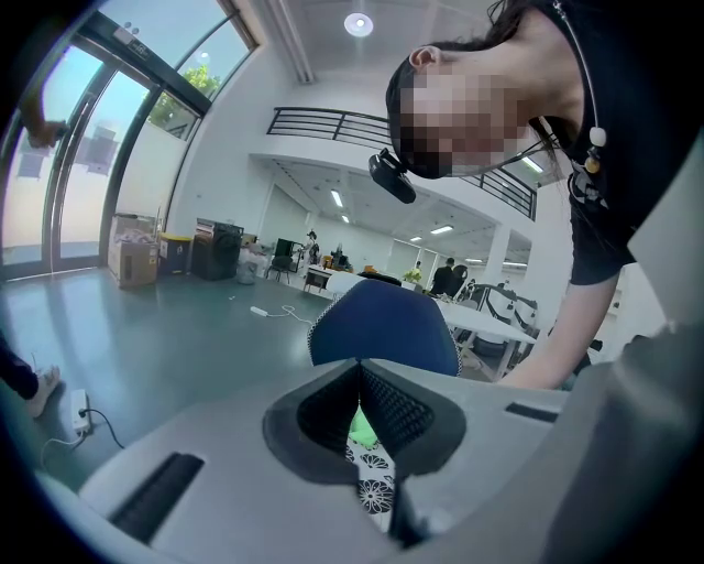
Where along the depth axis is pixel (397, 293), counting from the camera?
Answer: approx. 47.6cm
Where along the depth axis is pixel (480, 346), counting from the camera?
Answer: approx. 200.7cm
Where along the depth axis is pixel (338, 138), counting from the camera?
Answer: approx. 253.0cm
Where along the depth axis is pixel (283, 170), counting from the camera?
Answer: approx. 365.5cm
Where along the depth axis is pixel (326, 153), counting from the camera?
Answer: approx. 243.7cm
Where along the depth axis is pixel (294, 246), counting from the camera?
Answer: approx. 547.0cm
